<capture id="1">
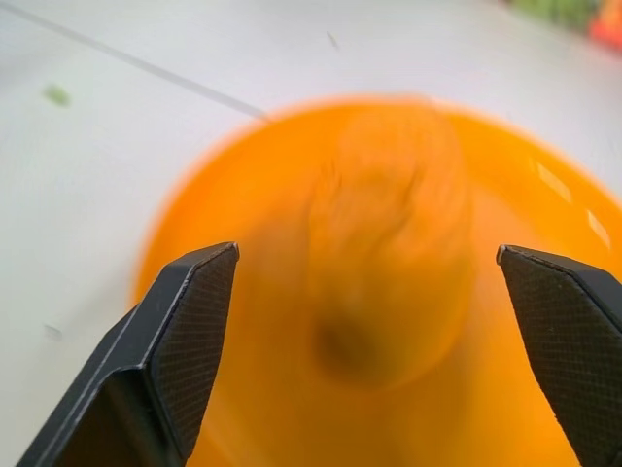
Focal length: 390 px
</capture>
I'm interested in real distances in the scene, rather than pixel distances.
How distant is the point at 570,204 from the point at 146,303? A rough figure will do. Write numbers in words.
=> Twenty centimetres.
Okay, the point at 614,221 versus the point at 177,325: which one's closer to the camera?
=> The point at 177,325.
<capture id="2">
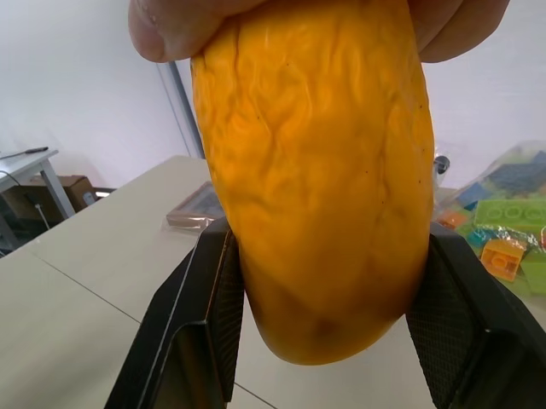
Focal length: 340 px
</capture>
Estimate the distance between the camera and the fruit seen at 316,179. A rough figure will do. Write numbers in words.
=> Six centimetres.
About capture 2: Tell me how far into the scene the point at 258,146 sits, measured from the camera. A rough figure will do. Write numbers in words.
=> Six centimetres.
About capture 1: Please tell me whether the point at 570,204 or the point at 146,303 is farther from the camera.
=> The point at 570,204.
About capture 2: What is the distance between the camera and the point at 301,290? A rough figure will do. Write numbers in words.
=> Seven centimetres.
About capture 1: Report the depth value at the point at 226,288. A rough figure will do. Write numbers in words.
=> Nine centimetres.
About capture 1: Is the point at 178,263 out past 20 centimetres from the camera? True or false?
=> False.
